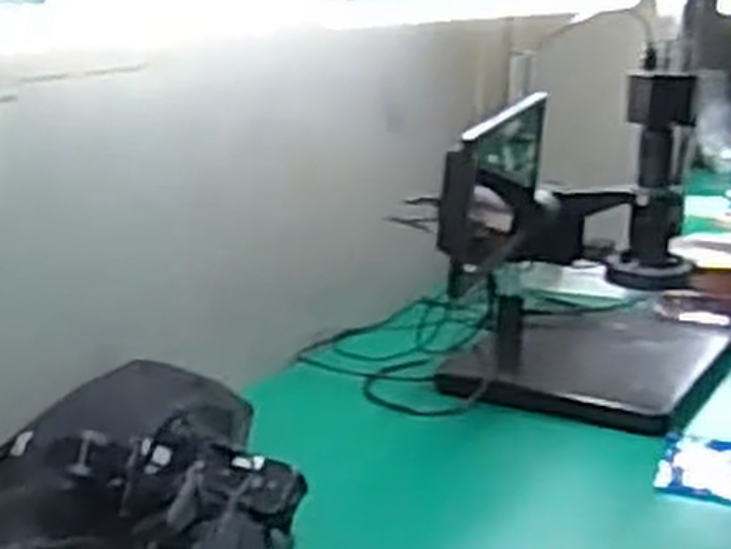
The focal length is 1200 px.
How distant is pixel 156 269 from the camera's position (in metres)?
1.228

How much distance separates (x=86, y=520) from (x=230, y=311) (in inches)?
19.13

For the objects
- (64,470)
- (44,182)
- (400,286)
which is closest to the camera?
(64,470)

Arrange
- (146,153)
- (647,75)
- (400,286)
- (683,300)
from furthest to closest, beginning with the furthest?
(683,300), (400,286), (647,75), (146,153)

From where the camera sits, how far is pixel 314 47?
136.2cm

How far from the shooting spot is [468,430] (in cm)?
136.1

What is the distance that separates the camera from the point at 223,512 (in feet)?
3.089

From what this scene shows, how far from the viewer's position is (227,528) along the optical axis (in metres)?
0.934

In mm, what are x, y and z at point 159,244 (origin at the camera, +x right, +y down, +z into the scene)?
(-213, -30, 1224)

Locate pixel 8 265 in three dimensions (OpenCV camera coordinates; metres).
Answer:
(-0.312, -0.008, 1.022)

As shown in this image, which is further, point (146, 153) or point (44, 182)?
point (146, 153)

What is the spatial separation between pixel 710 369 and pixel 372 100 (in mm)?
527

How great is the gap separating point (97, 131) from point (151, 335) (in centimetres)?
24.6

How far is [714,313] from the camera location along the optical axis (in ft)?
5.733

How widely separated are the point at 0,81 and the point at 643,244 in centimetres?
80.8

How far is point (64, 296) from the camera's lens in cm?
110.6

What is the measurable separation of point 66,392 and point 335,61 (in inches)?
21.14

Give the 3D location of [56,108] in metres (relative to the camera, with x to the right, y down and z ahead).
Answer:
(-0.272, -0.147, 1.031)

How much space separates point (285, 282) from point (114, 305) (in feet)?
1.001

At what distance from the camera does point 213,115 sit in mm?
1258

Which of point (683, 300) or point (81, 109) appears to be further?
point (683, 300)

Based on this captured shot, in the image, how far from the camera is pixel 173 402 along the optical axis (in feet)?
3.699

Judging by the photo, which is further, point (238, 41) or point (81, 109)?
point (238, 41)
